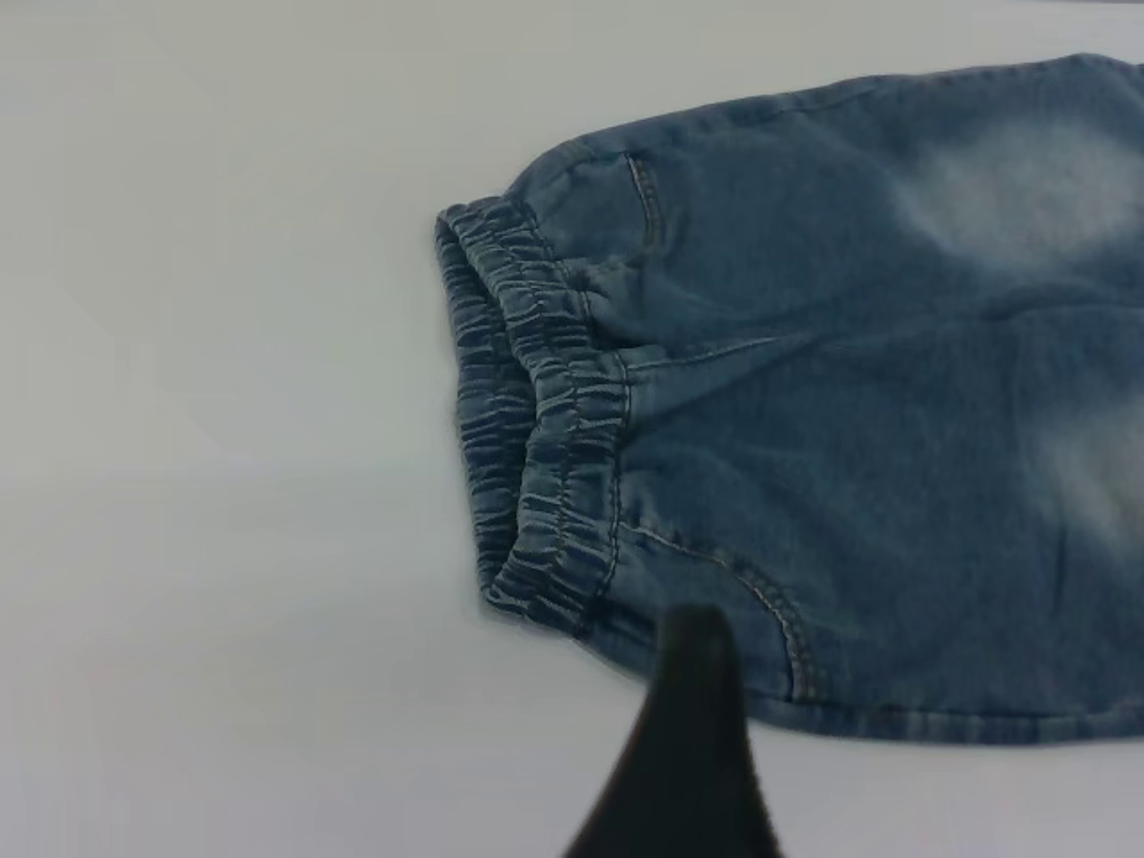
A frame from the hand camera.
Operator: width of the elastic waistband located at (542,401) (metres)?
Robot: The physical width of the elastic waistband located at (542,401) comes out to 0.075 m.
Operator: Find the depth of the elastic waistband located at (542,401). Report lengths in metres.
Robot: The estimated depth of the elastic waistband located at (542,401) from the camera is 0.482 m.
